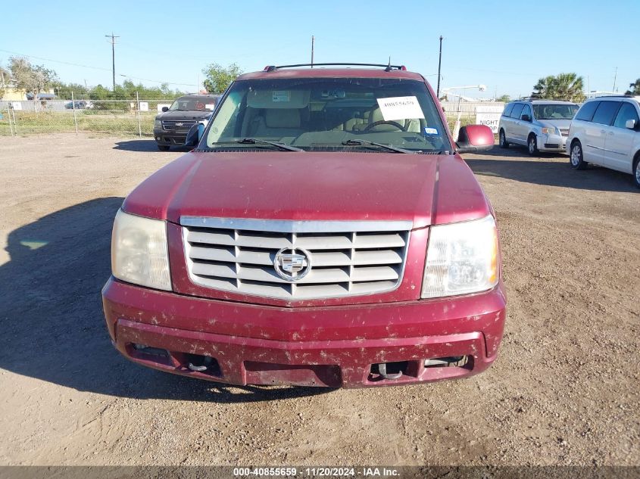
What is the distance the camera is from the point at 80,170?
41.2 ft

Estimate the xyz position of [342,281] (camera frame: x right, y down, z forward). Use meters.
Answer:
(0.11, 0.19, 2.47)

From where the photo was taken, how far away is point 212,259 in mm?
2539

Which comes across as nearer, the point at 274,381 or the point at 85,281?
the point at 274,381

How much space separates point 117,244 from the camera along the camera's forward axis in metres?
2.70

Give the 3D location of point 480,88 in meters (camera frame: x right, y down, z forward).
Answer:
(9.62, -9.03, 31.80)

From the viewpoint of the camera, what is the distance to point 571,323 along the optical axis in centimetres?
412

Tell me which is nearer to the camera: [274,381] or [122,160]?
[274,381]

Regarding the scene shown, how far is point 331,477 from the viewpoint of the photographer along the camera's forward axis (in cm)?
249

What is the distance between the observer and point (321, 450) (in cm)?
267

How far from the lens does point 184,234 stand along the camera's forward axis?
8.41 ft

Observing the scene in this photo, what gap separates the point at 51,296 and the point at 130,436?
233 centimetres

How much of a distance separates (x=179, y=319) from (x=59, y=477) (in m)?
0.93

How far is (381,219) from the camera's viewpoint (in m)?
2.43

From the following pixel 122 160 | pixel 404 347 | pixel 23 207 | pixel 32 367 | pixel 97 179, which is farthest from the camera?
pixel 122 160

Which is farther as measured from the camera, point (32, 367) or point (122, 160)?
point (122, 160)

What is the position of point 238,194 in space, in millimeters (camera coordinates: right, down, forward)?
(-404, -227, 2646)

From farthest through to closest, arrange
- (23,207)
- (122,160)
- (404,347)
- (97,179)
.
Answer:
1. (122,160)
2. (97,179)
3. (23,207)
4. (404,347)

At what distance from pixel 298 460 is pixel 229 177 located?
1.51 metres

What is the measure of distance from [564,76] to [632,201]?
32940mm

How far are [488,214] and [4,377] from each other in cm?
308

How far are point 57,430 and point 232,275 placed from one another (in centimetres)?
135

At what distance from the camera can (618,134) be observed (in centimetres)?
1098
